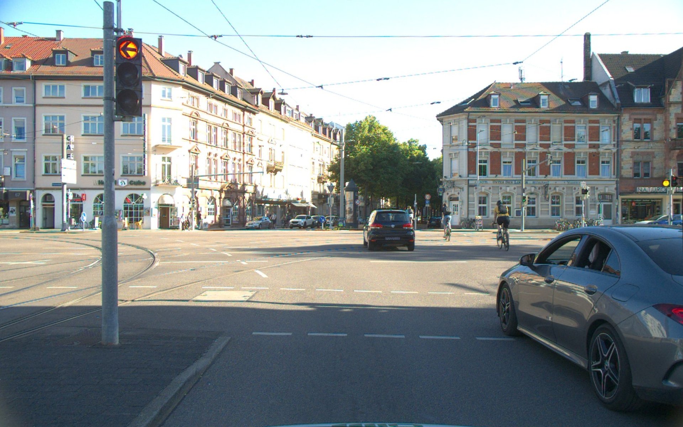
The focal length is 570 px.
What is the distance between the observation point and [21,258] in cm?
1688

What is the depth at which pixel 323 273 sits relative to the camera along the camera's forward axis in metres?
13.5

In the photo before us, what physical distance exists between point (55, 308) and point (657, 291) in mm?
7865

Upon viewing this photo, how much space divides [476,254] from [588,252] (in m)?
14.4

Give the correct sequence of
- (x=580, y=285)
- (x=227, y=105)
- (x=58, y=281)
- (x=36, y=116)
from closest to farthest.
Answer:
1. (x=580, y=285)
2. (x=58, y=281)
3. (x=36, y=116)
4. (x=227, y=105)

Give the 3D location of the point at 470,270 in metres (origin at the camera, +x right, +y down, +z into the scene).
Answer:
(3.13, 1.47, 14.65)

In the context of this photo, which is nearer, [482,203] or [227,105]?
[482,203]

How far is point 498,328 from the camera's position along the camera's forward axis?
25.0 ft

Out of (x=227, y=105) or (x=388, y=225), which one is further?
(x=227, y=105)

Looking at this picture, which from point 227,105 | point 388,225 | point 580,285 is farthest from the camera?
point 227,105

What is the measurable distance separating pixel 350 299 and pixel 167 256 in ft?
33.3

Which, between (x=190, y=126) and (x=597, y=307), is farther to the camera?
(x=190, y=126)

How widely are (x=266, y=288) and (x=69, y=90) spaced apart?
54604mm

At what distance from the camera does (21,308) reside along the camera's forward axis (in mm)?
8389

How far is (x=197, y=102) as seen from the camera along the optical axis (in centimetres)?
6238

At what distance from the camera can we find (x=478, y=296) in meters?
10.3

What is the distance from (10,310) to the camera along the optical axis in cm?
829

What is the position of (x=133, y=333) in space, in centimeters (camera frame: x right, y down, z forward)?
(-253, 139, 679)

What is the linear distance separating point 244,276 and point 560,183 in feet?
169

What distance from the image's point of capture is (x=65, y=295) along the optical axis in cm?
975

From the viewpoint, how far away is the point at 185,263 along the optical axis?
1549cm

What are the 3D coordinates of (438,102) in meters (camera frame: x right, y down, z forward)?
(3.61, -4.04, 22.64)

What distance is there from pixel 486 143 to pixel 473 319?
51821 mm
